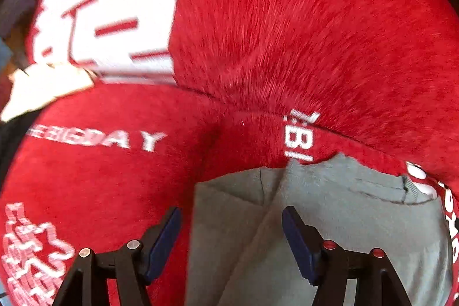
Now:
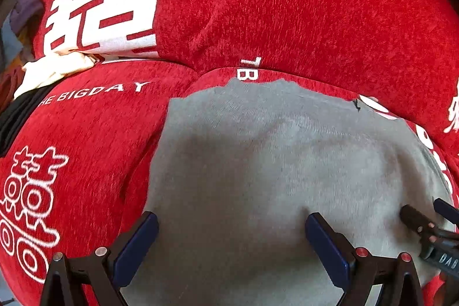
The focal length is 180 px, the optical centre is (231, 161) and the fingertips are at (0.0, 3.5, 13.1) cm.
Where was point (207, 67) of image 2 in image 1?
[242, 106]
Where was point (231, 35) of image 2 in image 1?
[287, 79]
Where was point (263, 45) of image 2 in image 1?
[327, 101]
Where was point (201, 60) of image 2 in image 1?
[236, 97]
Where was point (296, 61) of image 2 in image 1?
[361, 129]
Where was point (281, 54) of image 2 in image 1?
[347, 117]
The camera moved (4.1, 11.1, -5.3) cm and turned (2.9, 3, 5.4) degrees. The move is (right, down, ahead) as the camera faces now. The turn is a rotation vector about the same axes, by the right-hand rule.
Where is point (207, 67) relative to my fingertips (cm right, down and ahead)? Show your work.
Match in image 1: (242, 106)
Lens distortion: too large to triangulate
Estimated depth ≈ 29.2 cm
Right of the camera ≈ -4.3 cm
Down from the camera ≈ -17.2 cm
From the fingertips = (right, down, depth) − fingertips = (-4.3, -17.2, 29.2) − (0.0, 3.5, 13.1) = (-4.3, -20.7, 16.1) cm
Between the fingers? no
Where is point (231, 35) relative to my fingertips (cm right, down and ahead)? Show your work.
Match in image 1: (287, 79)
Lens distortion: too large to triangulate
Estimated depth ≈ 22.2 cm
Right of the camera ≈ 0.0 cm
Down from the camera ≈ -19.0 cm
From the fingertips = (right, down, depth) − fingertips = (0.0, -19.0, 22.2) − (0.0, 3.5, 13.1) = (0.0, -22.5, 9.1) cm
Between the fingers? no
